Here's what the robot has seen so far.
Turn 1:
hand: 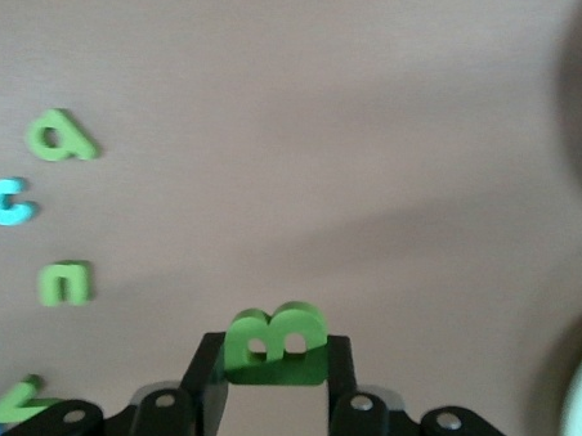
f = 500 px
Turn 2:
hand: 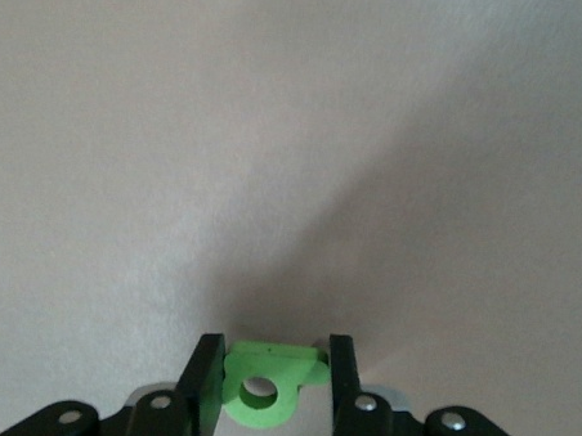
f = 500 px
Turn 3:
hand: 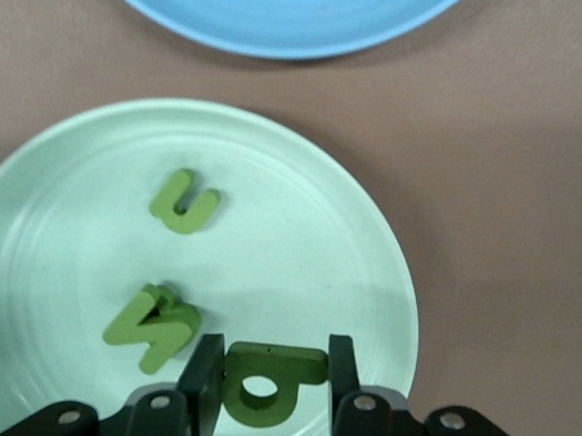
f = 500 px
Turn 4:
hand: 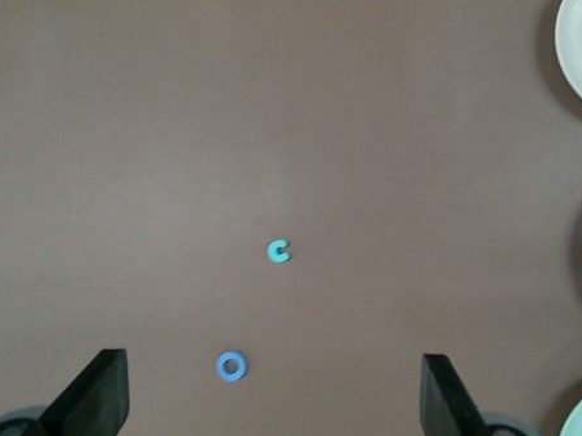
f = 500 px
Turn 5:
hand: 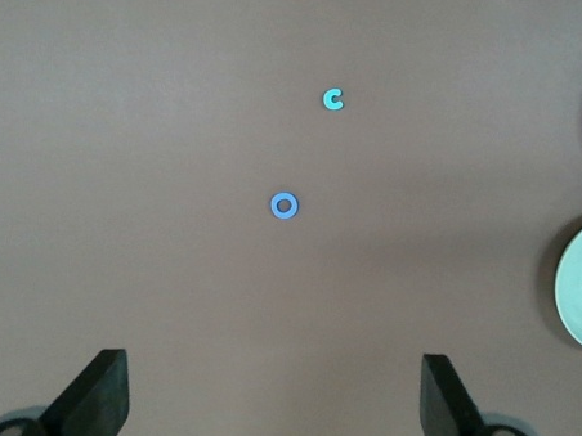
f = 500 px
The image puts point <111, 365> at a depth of 14.1 cm.
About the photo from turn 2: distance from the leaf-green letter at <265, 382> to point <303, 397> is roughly 1.4 cm
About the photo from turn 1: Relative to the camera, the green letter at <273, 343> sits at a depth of 15.3 cm.
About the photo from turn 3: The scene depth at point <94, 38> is 20.8 cm.
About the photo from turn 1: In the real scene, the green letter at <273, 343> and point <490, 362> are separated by 21.9 cm, point to point.
